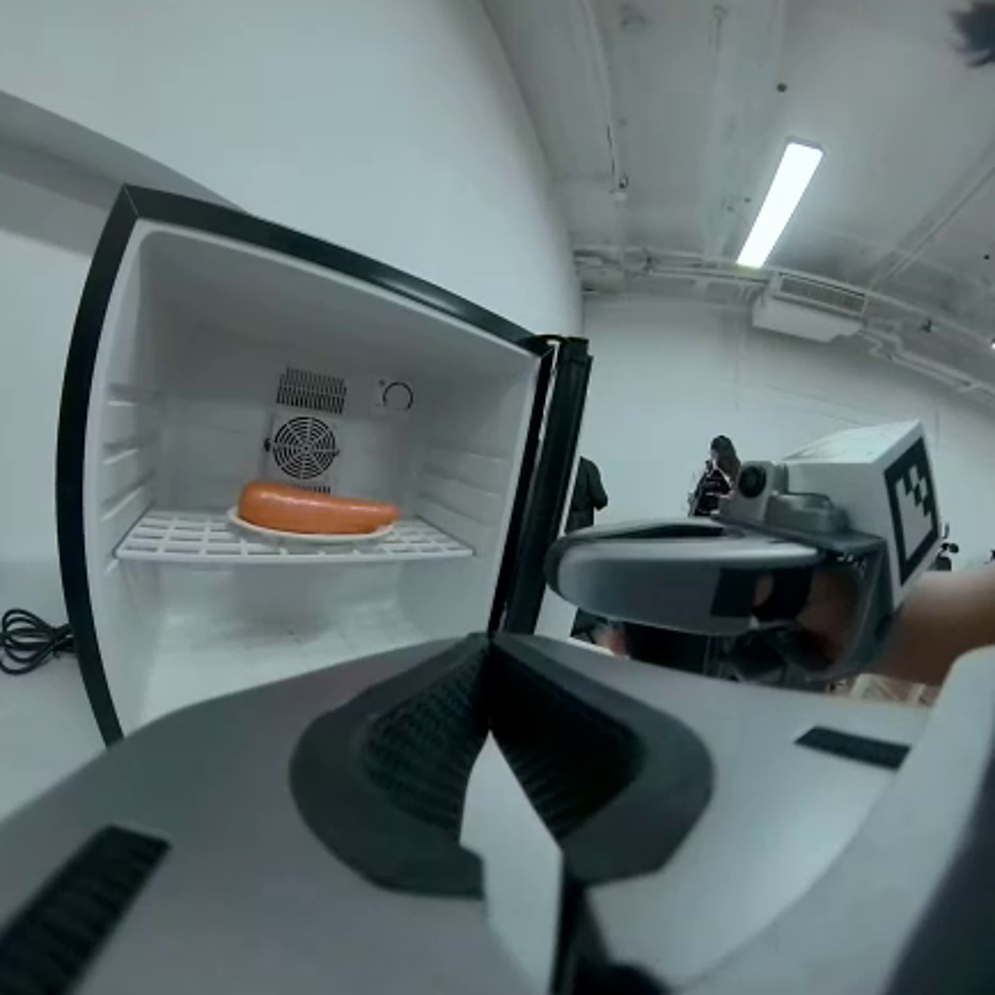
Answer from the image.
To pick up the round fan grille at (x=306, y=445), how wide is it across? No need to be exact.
8 centimeters
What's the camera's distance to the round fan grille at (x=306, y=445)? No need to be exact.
42 centimeters
